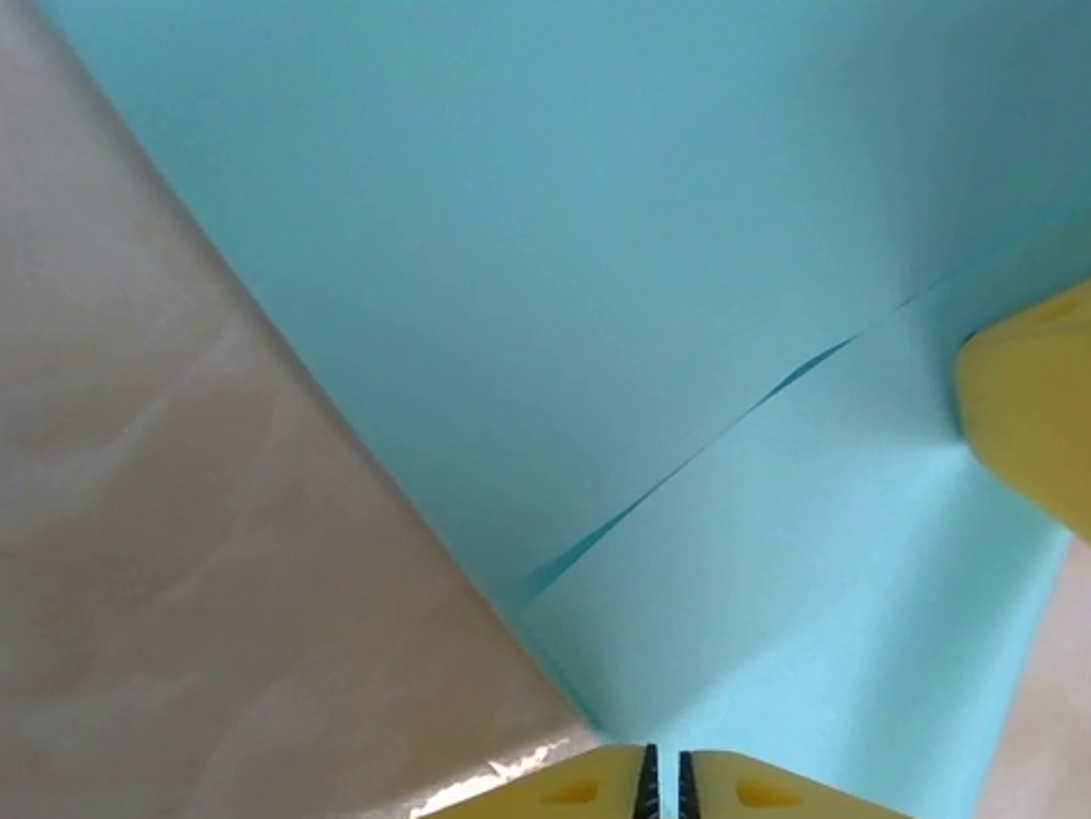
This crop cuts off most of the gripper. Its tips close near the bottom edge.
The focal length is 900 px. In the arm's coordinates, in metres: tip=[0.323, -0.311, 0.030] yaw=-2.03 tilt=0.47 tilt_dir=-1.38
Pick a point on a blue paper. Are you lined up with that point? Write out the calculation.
Blue paper: pixel (554, 184)
Going straight down, the gripper lands at: (627, 733)
Error right in the image ≈ -0.009 m
Error up in the image ≈ 0.063 m
Image right, in the arm's axes = (cos(yaw), sin(yaw)) = (cos(-2.03), sin(-2.03)) = (-0.443, -0.896)
Image up, in the arm's axes = (-sin(yaw), cos(yaw)) = (0.896, -0.443)
Move = error right * image right + error up * image up = -0.009 * (-0.443, -0.896) + 0.063 * (0.896, -0.443) = (0.060, -0.020) m
Target = tip + move = (0.323, -0.311) + (0.060, -0.020) = (0.383, -0.331) m
Distance to move = sqrt(0.060^2 + (-0.020)^2) = 0.063 m
Lined up (within 0.02 m)? 0.063 >= 0.02, so no
